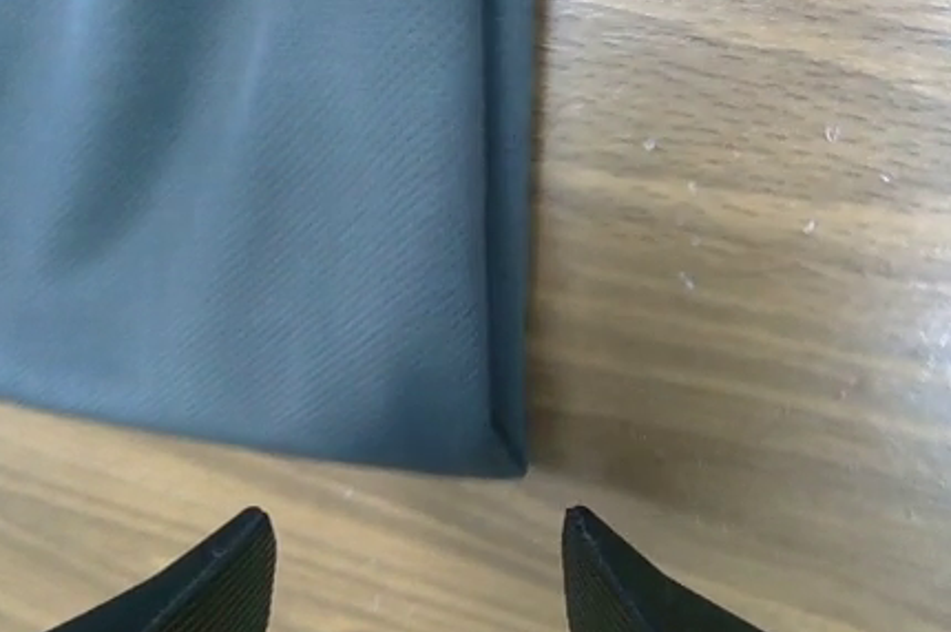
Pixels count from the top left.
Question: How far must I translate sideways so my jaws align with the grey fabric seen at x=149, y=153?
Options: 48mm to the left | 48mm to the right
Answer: 48mm to the left

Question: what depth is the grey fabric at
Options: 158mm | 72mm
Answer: 158mm

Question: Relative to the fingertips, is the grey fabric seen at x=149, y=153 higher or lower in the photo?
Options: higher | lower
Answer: higher

